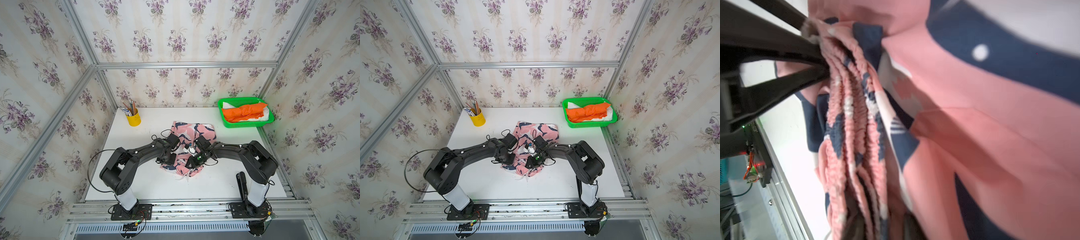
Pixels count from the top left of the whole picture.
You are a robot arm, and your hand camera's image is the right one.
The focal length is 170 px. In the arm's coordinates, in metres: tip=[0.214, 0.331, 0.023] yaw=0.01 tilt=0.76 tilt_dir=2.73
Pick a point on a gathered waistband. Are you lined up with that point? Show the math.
Gathered waistband: at (852, 115)
Where the gripper would land if lowered straight down: (900, 208)
Offset right in the image: about -0.014 m
Offset up in the image: about 0.057 m
Image right, in the arm's axes = (cos(yaw), sin(yaw)) = (cos(0.01), sin(0.01)) = (1.000, 0.010)
Image up, in the arm's axes = (-sin(yaw), cos(yaw)) = (-0.010, 1.000)
Move = offset right * image right + offset up * image up = -0.014 * (1.000, 0.010) + 0.057 * (-0.010, 1.000) = (-0.015, 0.057) m
Goal = tip + move = (0.214, 0.331) + (-0.015, 0.057) = (0.199, 0.388) m
Length of the move = sqrt((-0.015)^2 + 0.057^2) = 0.059 m
Lined up (within 0.02 m)? 0.059 >= 0.02, so no
